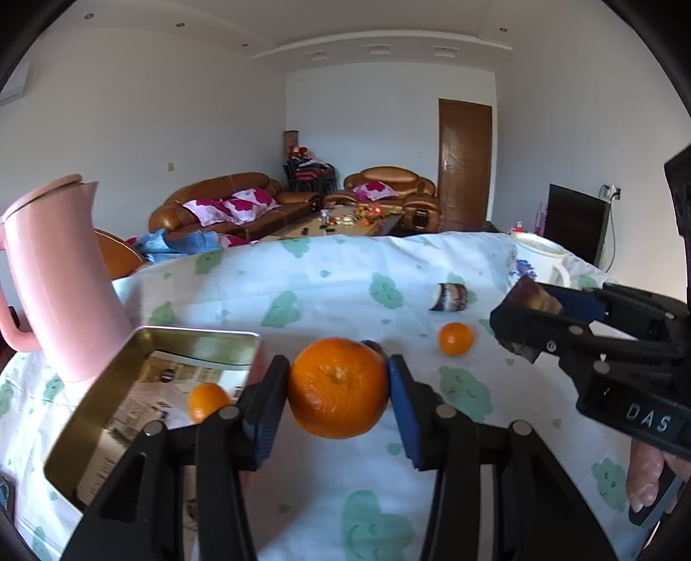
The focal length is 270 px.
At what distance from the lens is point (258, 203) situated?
8.853 feet

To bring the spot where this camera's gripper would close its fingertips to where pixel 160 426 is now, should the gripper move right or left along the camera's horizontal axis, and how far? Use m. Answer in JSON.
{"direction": "left", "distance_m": 0.056}

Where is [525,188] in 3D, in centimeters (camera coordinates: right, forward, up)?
(224.2, 237.7, 128.2)

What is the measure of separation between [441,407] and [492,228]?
14.199 ft

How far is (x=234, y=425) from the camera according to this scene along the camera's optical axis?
70mm

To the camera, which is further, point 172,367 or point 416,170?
point 416,170

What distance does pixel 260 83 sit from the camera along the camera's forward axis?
2.974 metres

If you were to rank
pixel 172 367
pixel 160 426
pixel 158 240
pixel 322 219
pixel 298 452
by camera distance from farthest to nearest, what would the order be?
pixel 322 219
pixel 158 240
pixel 172 367
pixel 298 452
pixel 160 426

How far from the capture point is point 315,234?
1720 millimetres

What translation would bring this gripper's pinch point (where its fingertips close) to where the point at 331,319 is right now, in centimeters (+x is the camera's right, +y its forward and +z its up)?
(-0.8, 18.8, 0.6)

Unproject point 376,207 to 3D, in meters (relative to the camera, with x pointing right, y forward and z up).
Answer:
(0.328, 2.134, 0.746)

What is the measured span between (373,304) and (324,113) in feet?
14.732

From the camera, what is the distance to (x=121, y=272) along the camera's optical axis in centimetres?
84.6

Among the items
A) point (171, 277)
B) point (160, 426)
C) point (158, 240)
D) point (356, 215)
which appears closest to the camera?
point (160, 426)

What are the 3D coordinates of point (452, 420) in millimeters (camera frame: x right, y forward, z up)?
(36, 70, -39)

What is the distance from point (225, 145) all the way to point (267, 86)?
153.4 centimetres

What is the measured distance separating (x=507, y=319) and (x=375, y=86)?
4616 millimetres

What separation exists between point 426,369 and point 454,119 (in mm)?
4404

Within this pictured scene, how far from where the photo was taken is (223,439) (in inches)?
2.45

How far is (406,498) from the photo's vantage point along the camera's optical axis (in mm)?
131

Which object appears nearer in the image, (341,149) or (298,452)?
(298,452)

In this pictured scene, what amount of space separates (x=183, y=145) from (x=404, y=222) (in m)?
2.777

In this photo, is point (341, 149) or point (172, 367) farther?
point (341, 149)

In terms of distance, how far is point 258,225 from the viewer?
233.8cm

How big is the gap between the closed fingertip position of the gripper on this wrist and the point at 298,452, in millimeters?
93

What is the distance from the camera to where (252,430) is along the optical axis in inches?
2.74

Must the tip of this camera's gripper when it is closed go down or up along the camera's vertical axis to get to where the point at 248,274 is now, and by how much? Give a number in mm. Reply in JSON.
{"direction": "up", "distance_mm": 64}
